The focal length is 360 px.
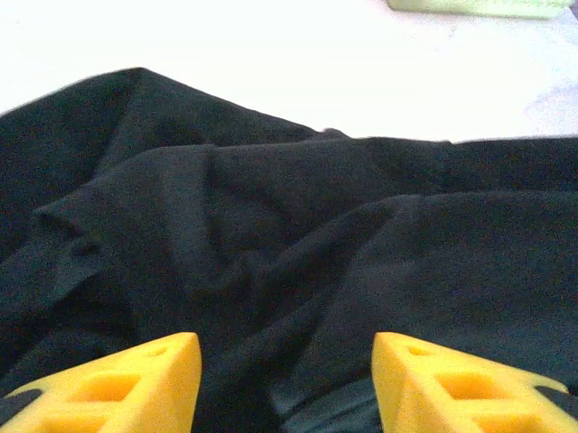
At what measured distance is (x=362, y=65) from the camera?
13.63 inches

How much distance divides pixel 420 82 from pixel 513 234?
0.827 feet

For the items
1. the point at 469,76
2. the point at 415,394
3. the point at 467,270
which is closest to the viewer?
the point at 415,394

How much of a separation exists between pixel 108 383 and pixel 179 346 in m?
0.015

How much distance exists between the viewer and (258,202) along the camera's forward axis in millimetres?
186

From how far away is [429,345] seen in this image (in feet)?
0.266

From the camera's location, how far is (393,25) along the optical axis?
381mm

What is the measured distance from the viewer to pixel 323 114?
311mm

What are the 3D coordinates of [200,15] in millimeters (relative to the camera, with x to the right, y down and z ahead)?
(-74, -180, 312)

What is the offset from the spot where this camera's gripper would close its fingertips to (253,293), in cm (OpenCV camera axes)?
(-1.5, 0.1, 7.6)

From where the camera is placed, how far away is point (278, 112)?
29.9 centimetres

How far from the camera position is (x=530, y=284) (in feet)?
0.482

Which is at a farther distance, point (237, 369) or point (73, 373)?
point (237, 369)

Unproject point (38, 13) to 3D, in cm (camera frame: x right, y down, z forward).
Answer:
(-18.8, -15.7, 26.9)

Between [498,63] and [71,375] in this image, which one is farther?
[498,63]

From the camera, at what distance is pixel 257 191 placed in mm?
187

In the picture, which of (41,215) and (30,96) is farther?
(30,96)

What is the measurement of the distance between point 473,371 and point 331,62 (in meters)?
0.320

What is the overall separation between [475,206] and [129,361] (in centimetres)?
15.5

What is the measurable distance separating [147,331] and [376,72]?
1.023 feet

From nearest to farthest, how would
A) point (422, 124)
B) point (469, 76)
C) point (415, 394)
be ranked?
point (415, 394) → point (422, 124) → point (469, 76)

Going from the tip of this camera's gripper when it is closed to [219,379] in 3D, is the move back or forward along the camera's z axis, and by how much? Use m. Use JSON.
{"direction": "forward", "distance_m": 0.060}

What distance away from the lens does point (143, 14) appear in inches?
11.65

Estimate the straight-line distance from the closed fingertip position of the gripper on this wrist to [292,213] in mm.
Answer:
101

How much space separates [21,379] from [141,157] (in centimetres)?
10.9

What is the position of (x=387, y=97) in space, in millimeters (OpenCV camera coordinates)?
(100, -116, 340)

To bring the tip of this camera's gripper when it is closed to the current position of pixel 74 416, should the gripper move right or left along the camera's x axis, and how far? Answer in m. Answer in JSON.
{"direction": "left", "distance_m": 0.035}
